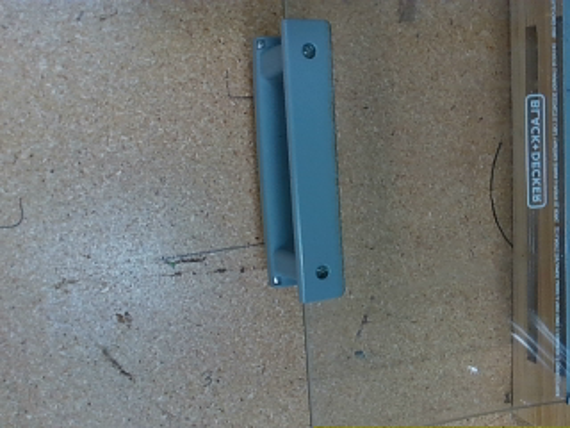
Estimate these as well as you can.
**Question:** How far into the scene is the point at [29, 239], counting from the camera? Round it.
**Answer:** Estimated at 28 centimeters.

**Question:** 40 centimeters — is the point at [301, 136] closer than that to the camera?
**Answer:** Yes.

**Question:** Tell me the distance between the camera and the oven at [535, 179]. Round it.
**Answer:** It's about 34 centimeters away.

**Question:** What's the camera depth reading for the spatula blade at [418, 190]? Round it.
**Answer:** I can't find the spatula blade in this picture.

